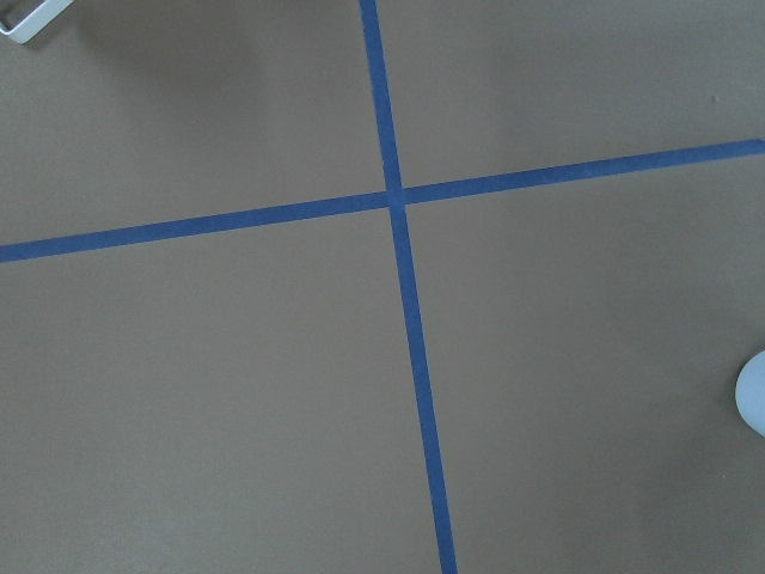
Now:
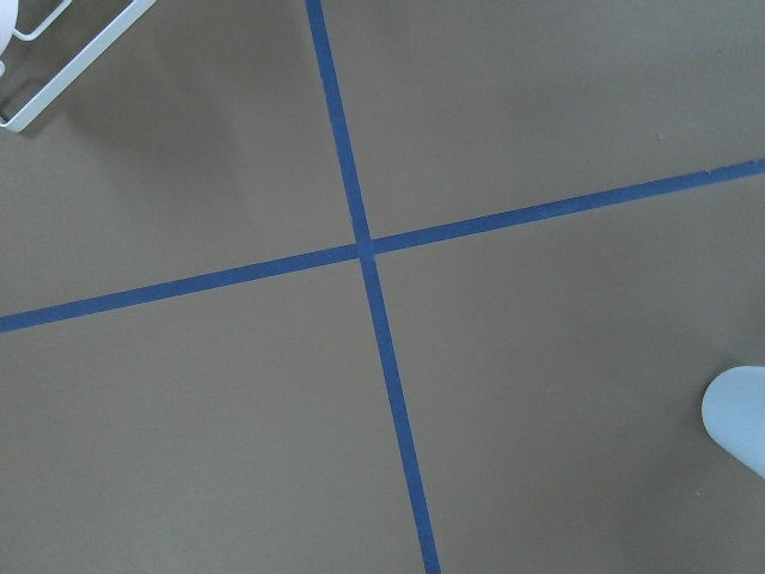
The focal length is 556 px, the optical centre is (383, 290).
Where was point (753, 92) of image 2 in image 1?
out of view
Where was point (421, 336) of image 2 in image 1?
[449, 295]
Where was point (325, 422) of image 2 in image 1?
[341, 381]
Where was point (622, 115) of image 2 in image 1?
[678, 72]
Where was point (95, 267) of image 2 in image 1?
[100, 198]
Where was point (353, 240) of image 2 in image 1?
[383, 188]
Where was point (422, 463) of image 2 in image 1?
[441, 429]
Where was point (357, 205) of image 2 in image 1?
[390, 149]
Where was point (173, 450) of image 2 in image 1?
[177, 401]
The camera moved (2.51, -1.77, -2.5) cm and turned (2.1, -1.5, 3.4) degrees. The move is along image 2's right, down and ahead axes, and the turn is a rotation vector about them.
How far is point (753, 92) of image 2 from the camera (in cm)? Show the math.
Same point in image 1: out of view, so can't triangulate
Depth ≈ 37.1 cm
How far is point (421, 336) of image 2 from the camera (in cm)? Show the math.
Same point in image 1: (449, 295)
Lens distortion: small
With the camera's turn undone = (449, 295) rotated by (-2.1, 1.5, -3.4) degrees = (465, 311)
Parallax in x = 465 − 421 = 44 px
Pixels from centre = 465 − 383 = 82 px
Depth = (focal length × move right − pixels from centre × move ahead) ÷ parallax = (556 × 2.51 − 82 × (-2.5)) ÷ 44 = (1395.56 − (-205)) ÷ 44 = 1600.56 ÷ 44 = 36.4 cm
